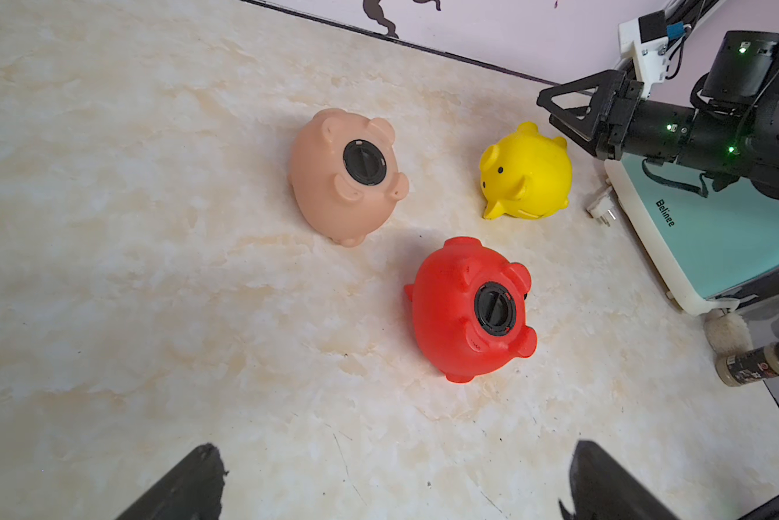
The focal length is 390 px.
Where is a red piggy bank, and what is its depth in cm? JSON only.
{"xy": [470, 310], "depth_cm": 32.0}
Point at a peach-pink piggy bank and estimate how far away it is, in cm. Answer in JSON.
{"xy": [343, 177], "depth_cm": 33.6}
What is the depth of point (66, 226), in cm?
32.0
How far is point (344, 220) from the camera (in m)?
0.357
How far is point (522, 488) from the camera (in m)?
0.364
